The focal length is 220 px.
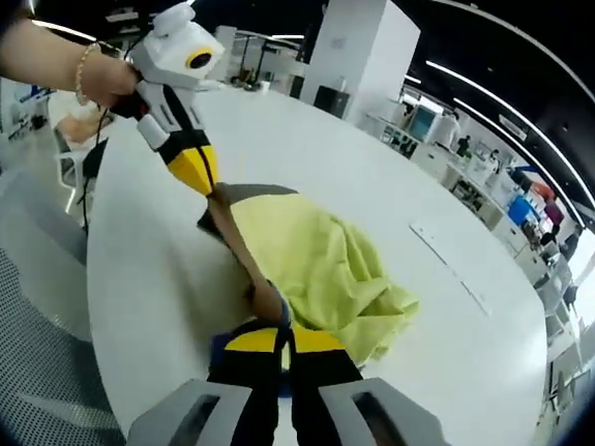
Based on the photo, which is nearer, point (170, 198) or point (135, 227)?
point (135, 227)

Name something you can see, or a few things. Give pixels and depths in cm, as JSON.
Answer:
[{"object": "yellow-green fabric", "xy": [315, 268], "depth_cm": 26.1}]

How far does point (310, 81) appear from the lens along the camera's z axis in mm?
2800

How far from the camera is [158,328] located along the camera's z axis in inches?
6.46

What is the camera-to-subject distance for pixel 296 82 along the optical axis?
10.163ft

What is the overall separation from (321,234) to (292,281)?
0.268 ft

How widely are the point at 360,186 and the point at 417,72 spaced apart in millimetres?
6839

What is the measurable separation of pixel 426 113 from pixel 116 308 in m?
2.59

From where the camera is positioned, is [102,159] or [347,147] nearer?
[102,159]

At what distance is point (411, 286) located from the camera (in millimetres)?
309

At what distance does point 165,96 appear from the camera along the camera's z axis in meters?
0.17

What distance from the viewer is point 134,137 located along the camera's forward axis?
1.457ft

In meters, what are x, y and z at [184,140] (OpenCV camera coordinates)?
(-0.102, -0.078, 0.172)

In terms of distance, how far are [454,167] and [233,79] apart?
7.29m

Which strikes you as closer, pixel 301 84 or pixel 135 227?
pixel 135 227

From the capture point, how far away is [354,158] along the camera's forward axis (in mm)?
676

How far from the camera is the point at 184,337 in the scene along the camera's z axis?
0.17 meters

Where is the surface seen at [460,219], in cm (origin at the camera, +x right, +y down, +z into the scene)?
(58.1, -1.8, 62.0)
